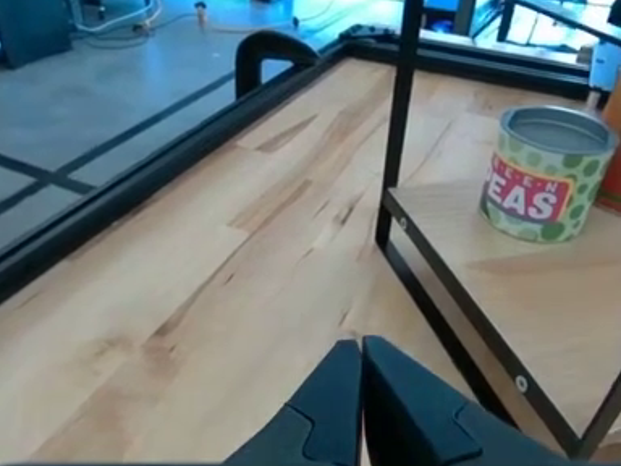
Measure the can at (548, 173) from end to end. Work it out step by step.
Actual size ≈ 8.1 cm
Opposite edges: (531, 239), (565, 109)
Size in pixels = √((565 − 531)² + (239 − 109)²) = 134 px
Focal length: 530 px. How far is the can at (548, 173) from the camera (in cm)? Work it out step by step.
Distance = focal length × actual size ÷ size in pixels = 530 × 8.1 ÷ 134 = 32.0 cm
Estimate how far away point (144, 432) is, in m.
0.250
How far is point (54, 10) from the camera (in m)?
2.969
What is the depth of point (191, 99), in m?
2.612
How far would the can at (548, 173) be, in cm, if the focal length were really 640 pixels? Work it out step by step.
Distance = focal length × actual size ÷ size in pixels = 640 × 8.1 ÷ 134 = 38.7 cm
